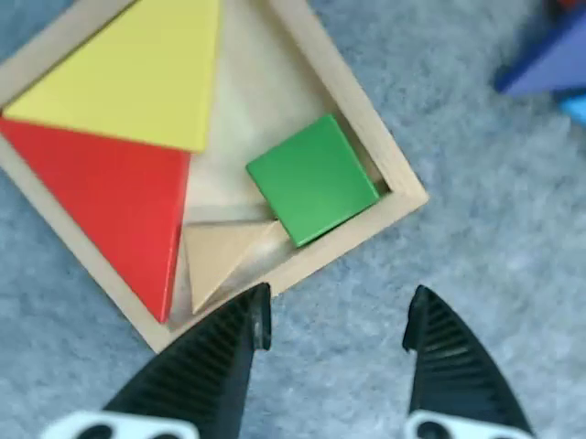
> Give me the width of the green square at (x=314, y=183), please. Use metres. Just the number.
0.035
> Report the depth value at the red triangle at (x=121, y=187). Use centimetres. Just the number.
14.8
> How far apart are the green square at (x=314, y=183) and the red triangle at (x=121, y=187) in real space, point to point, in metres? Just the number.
0.069
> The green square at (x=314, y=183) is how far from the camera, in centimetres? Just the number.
14.6
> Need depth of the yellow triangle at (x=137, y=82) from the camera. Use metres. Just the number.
0.139
